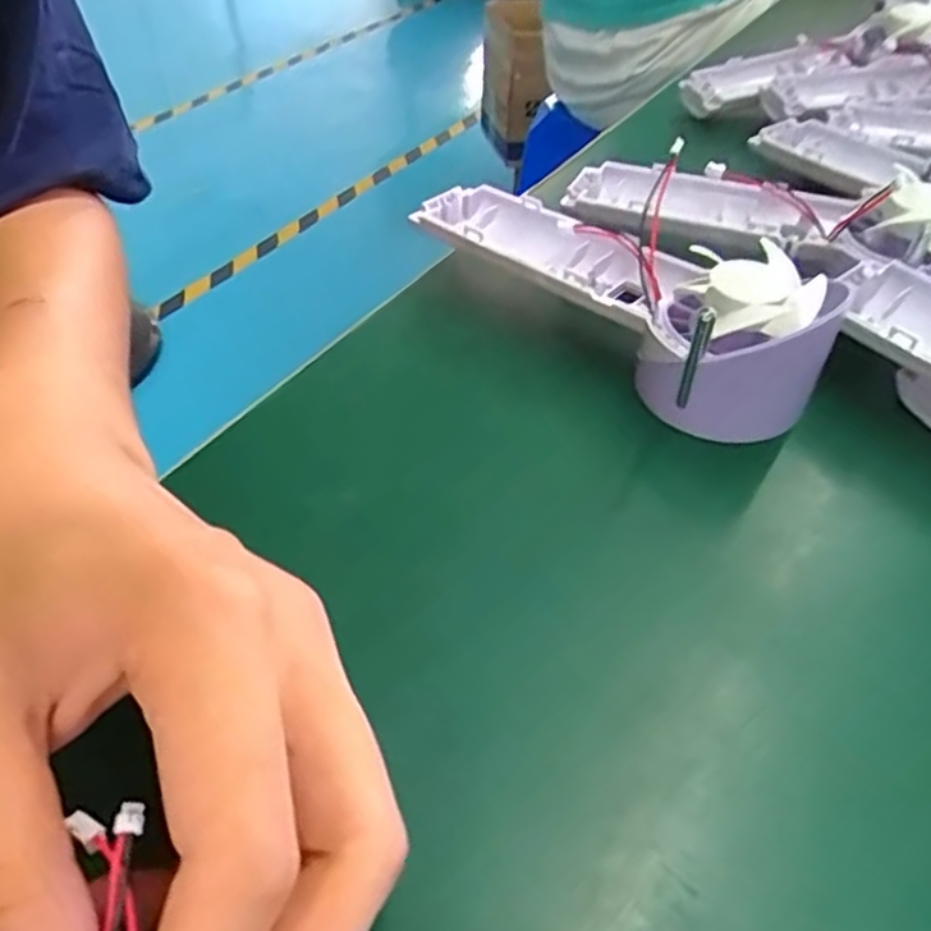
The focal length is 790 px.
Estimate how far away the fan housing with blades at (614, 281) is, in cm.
31.0
